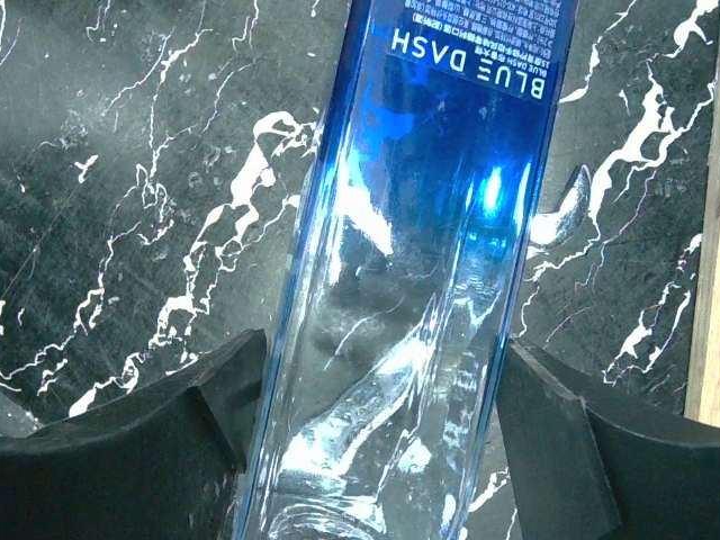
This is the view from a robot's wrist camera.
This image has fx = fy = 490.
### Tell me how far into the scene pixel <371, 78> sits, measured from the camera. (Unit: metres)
About 0.120 m from the camera.

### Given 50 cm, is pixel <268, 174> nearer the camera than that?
yes

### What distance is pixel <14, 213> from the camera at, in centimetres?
Depth: 25.7 cm.

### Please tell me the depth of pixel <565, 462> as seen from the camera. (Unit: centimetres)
Around 8.0 cm.

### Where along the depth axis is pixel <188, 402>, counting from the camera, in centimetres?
Somewhere near 8.9 cm.

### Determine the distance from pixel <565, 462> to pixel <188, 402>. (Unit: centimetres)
I'd say 6.7 cm.

